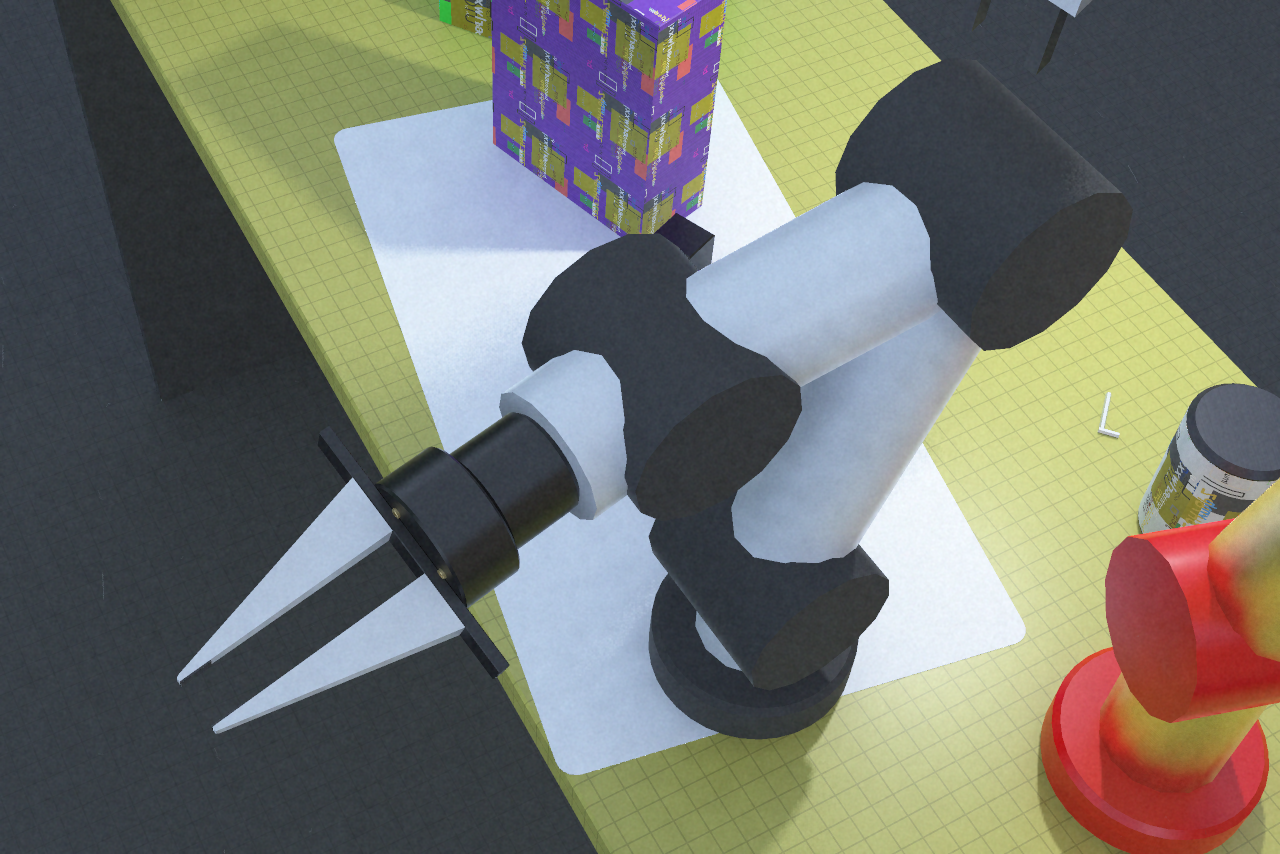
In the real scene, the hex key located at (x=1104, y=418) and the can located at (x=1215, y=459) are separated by 15 cm, point to point.
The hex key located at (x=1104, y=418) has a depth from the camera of 116 cm.
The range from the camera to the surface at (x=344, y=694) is 189 cm.
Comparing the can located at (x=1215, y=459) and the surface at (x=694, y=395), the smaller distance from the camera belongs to the surface at (x=694, y=395).
